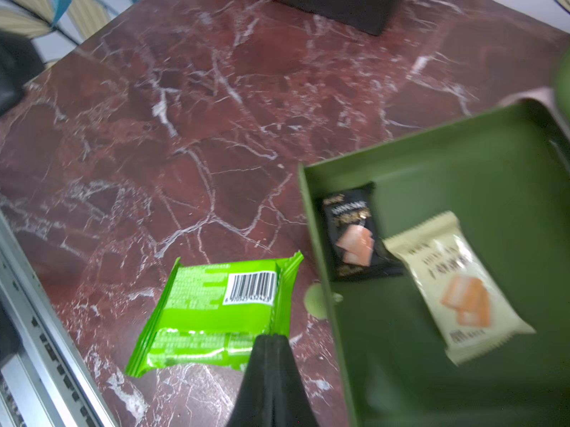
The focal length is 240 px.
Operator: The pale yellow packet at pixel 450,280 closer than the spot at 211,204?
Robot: Yes.
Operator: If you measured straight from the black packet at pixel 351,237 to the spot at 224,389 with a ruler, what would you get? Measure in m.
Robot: 0.190 m.
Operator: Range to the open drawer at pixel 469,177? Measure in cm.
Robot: 20.8 cm.
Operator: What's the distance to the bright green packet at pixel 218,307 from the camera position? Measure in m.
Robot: 0.107 m.
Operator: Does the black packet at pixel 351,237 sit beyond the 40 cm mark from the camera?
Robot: No.
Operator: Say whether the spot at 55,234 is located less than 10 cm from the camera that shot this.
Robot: No.
